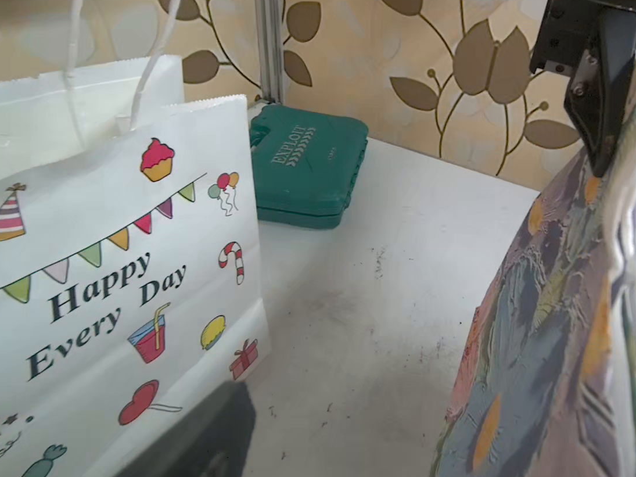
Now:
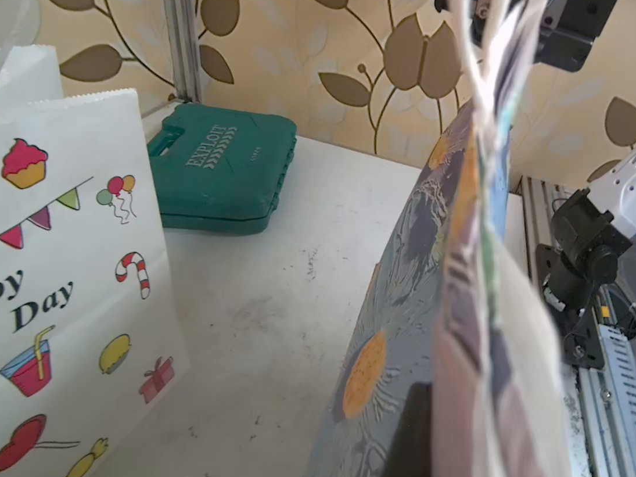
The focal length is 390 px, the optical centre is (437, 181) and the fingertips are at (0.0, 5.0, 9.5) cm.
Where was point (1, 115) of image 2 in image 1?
[143, 117]
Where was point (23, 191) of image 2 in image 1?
[154, 184]
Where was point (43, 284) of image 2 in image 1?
[164, 266]
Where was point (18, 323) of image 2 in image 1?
[144, 299]
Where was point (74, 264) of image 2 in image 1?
[188, 249]
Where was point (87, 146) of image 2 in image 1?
[205, 146]
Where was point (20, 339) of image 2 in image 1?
[144, 312]
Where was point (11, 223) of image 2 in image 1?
[144, 211]
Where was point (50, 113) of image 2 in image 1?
[179, 115]
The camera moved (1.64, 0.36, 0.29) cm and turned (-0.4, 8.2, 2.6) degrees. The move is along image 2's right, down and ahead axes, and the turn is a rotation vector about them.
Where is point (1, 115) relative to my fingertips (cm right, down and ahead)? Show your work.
Match in image 1: (143, 117)
Lens distortion: small
With the camera's turn undone = (143, 117) rotated by (0.4, -8.2, -2.6) degrees = (40, 122)
Shift in x = 40 − 1 = 39 px
Pixels from centre = 40 − 437 = -397 px
Depth = (focal length × move right − pixels from centre × move ahead) / shift = (390 × 1.64 − (-397) × 0.29) / 39 = (639.6 − (-115.13)) / 39 = 754.73 / 39 = 19.4 cm
Right of the camera ≈ -21.8 cm
Down from the camera ≈ -3.1 cm
From the fingertips = (right, down, depth) − fingertips = (-21.8, -3.1, 19.4) − (0.0, 5.0, 9.5) = (-21.8, -8.1, 9.9) cm
Between the fingers? no
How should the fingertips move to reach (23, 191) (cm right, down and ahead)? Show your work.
Match in image 1: (154, 184)
Lens distortion: small
With the camera's turn undone = (154, 184) rotated by (0.4, -8.2, -2.6) degrees = (59, 197)
Shift in x = 59 − 23 = 36 px
Pixels from centre = 59 − 437 = -378 px
Depth = (focal length × move right − pixels from centre × move ahead) / shift = (390 × 1.64 − (-378) × 0.29) / 36 = (639.6 − (-109.62)) / 36 = 749.22 / 36 = 20.8 cm
Right of the camera = (x − centre x) × depth / focal length = (23 − 437) × 20.8 / 390 = -22.1 cm
Down from the camera = (y − centre y) × depth / focal length = (191 − 181) × 20.8 / 390 = 0.5 cm
From the fingertips = (right, down, depth) − fingertips = (-22.1, 0.5, 20.8) − (0.0, 5.0, 9.5) = (-22.1, -4.5, 11.3) cm
Between the fingers? no
